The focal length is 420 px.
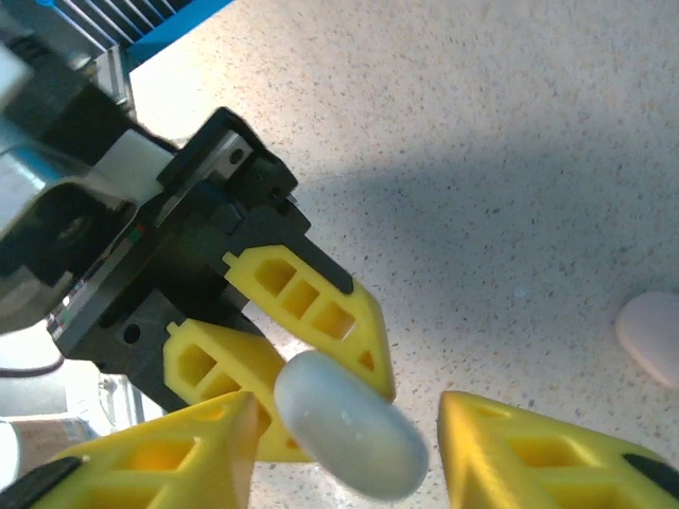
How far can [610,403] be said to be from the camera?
25.0cm

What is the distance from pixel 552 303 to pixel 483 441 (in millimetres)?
241

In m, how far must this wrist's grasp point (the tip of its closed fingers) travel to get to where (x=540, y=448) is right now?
0.040

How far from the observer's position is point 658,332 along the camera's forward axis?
231mm

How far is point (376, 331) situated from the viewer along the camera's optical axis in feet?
0.407

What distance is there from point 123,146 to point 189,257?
0.131 ft

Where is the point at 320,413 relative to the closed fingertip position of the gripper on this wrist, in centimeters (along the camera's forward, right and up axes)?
(0.8, -0.6, -0.3)

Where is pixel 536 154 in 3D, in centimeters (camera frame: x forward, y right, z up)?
(31.1, 14.7, 7.9)

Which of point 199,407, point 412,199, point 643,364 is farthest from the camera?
point 412,199

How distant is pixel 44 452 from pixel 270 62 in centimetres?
41.9

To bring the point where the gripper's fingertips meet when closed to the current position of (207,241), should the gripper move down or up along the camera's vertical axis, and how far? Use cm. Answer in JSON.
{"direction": "up", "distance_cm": 4.0}

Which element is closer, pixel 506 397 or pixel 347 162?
pixel 506 397

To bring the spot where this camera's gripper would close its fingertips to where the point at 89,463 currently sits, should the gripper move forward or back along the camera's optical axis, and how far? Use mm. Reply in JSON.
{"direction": "back", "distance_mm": 31}

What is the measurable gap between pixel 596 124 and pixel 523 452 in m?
0.307

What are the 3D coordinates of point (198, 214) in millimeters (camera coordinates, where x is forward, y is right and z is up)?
(128, -44, 14)

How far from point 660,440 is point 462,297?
0.139 metres

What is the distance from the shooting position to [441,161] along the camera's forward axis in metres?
0.337

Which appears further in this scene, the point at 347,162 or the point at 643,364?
the point at 347,162

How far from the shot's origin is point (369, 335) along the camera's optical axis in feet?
0.403

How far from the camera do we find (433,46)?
37.3cm

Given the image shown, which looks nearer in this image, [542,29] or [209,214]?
[209,214]

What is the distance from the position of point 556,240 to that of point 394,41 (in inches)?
9.44

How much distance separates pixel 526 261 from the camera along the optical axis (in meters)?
0.291

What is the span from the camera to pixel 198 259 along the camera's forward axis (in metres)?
0.143

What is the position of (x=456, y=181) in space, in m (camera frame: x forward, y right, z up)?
(0.327, 0.091, 0.061)

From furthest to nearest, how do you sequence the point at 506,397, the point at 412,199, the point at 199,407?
the point at 412,199
the point at 506,397
the point at 199,407

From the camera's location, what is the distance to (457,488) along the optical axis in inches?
3.24
